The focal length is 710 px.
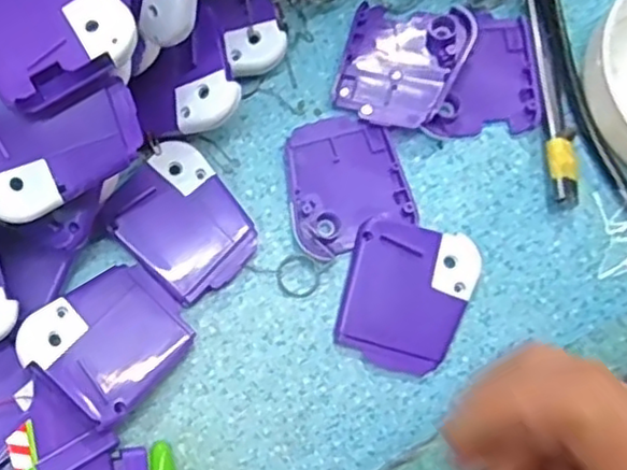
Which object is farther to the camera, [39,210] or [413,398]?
[413,398]

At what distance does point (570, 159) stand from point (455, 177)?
4.7 cm

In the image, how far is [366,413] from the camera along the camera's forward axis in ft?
1.000

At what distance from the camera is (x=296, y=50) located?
34.2cm

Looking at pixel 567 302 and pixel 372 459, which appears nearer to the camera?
pixel 372 459

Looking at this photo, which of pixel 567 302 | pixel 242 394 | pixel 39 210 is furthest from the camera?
pixel 567 302

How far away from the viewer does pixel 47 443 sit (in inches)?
10.27

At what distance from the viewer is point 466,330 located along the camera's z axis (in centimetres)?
32.3

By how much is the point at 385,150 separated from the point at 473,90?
0.051 meters

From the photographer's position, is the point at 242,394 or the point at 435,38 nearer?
the point at 242,394

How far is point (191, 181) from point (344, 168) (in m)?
0.070

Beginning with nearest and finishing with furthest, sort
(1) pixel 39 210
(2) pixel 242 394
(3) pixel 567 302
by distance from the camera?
(1) pixel 39 210, (2) pixel 242 394, (3) pixel 567 302

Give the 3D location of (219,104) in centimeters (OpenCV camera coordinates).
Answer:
(-4.1, -5.4, 29.7)

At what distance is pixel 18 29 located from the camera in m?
0.233

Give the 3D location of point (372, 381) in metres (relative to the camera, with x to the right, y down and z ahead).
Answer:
(0.022, 0.062, 0.309)

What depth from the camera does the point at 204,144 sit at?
1.061ft

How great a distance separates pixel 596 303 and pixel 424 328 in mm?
75

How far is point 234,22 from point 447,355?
172mm

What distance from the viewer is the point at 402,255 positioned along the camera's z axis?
31.7 cm

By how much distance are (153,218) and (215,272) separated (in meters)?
0.035

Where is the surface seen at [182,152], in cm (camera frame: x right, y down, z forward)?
(-5.9, -3.6, 30.7)

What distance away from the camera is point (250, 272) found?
1.021 ft

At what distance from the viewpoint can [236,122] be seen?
32.7 cm
